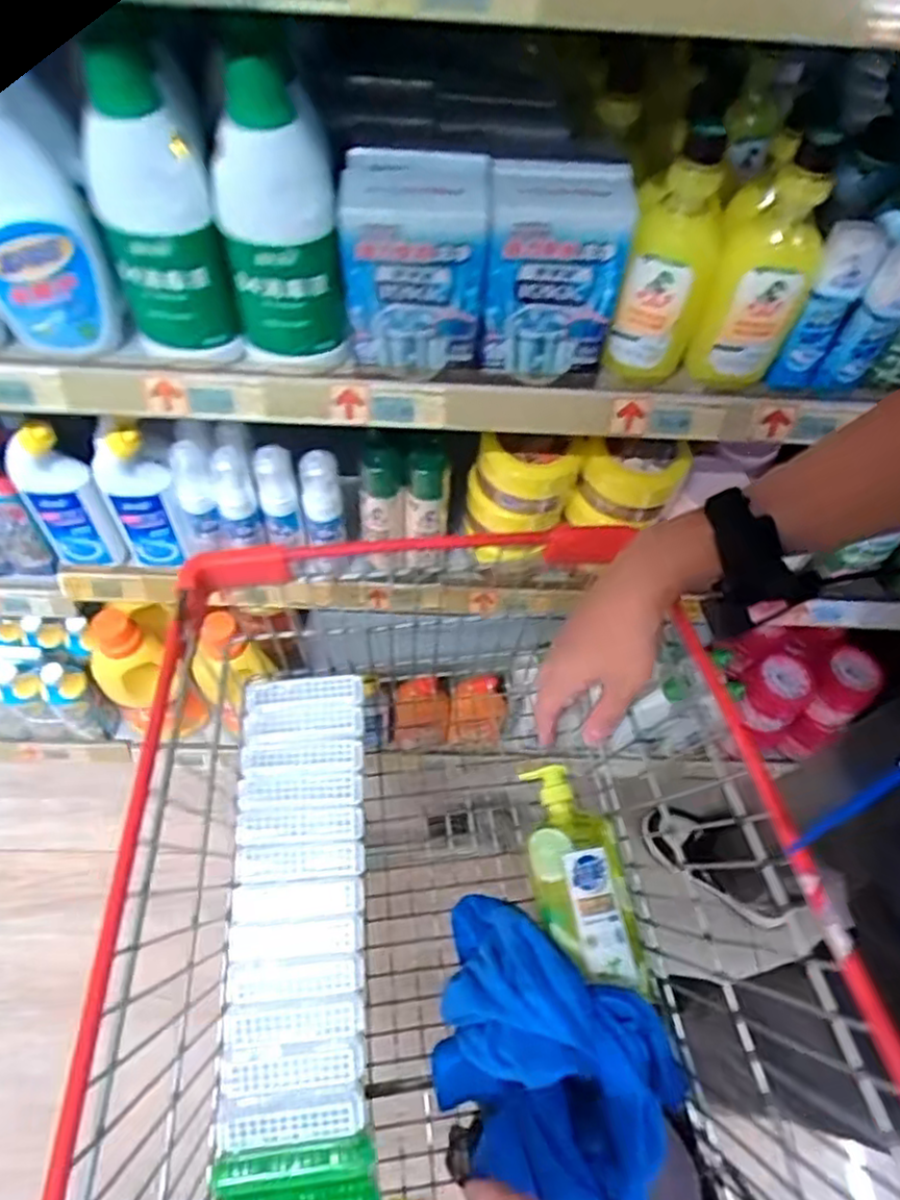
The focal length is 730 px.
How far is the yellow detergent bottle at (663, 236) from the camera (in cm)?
60.6
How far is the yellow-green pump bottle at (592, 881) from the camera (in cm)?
75.3
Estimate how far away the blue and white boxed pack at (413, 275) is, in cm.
59.7
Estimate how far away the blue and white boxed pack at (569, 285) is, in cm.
61.1
